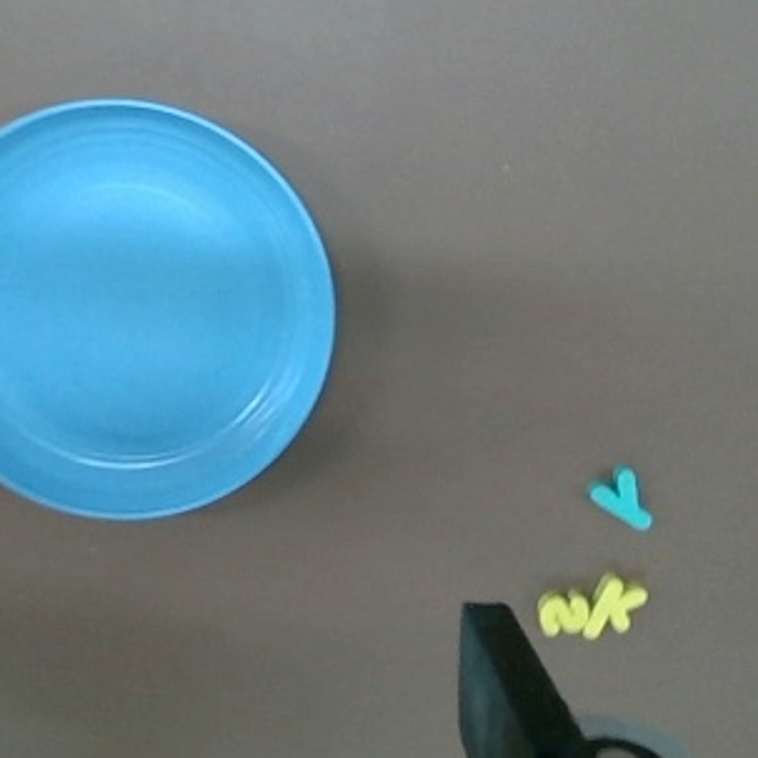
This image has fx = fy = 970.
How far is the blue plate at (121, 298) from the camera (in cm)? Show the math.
True span: about 19.6 cm
Edge pixels: (117, 101), (117, 516)
Span in the image = 516 - 101 = 415 px
Depth = focal length * true span / span in the image = 970 * 19.6 / 415 = 45.8 cm
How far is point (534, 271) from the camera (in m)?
0.461
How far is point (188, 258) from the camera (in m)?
0.459
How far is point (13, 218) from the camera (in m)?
0.456
